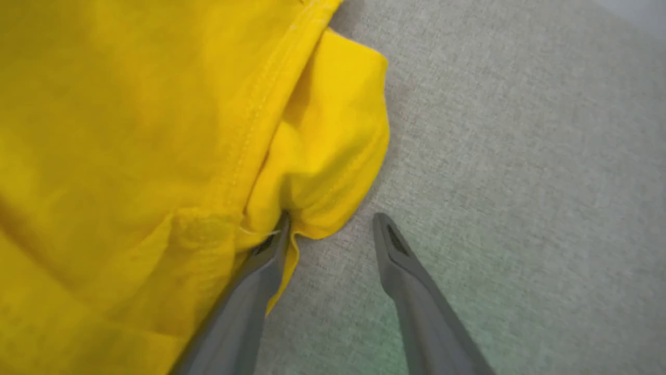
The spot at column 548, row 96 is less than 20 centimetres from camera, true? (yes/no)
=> yes
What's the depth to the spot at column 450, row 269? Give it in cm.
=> 10.4
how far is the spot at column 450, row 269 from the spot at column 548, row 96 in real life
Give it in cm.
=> 10.4
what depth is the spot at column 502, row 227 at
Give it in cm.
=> 11.0
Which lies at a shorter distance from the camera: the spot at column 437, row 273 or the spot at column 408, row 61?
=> spot at column 437, row 273
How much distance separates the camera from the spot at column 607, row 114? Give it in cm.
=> 13.0
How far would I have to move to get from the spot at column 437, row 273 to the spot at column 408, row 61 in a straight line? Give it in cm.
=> 9.8
